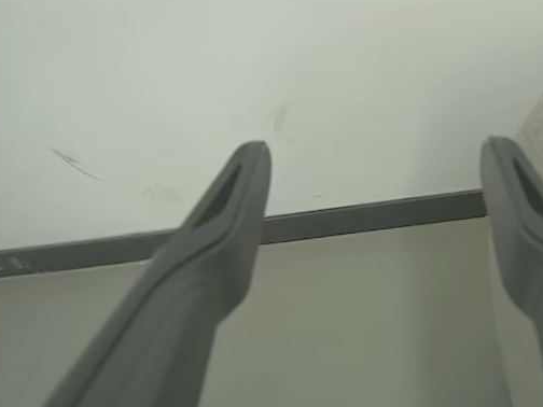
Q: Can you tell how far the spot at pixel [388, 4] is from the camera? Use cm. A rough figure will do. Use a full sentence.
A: Along the camera's viewing axis, the spot at pixel [388, 4] is 48 cm out.
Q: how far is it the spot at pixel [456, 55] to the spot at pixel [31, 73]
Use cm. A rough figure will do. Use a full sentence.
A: As the crow flies, the spot at pixel [456, 55] to the spot at pixel [31, 73] is 44 cm.
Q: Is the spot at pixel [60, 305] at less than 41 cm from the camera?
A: no
